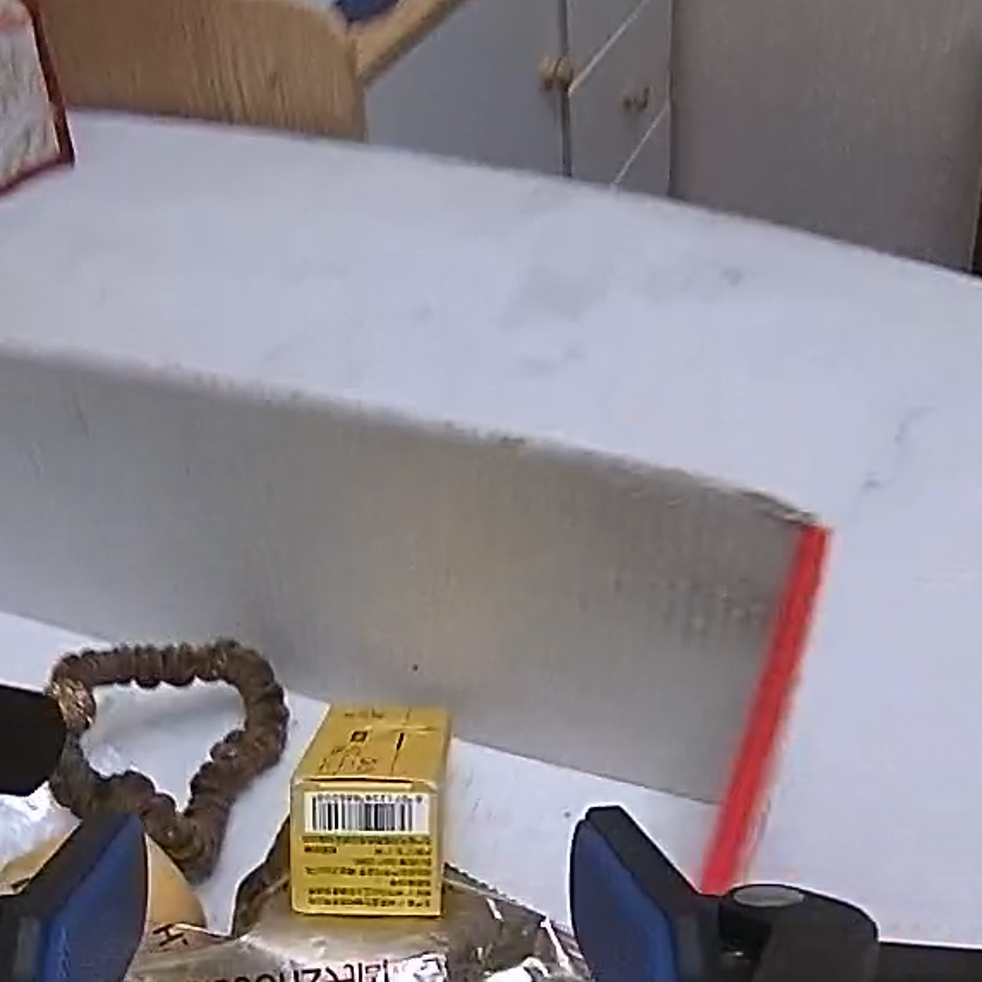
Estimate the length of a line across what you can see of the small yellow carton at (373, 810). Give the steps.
Real size ≈ 3.0 cm
Opposite edges: (293, 808), (440, 813)
Size in the image = √((440 − 293)² + (813 − 808)²) = 147 px
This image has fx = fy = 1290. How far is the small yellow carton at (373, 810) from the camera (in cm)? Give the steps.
Depth = focal length × real size ÷ size in the image = 1290 × 3.0 ÷ 147 = 26.3 cm
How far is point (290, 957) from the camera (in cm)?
25.2
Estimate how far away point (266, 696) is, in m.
0.345
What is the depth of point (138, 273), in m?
0.532
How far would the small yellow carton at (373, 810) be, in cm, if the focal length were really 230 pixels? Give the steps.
Depth = focal length × real size ÷ size in the image = 230 × 3.0 ÷ 147 = 4.7 cm
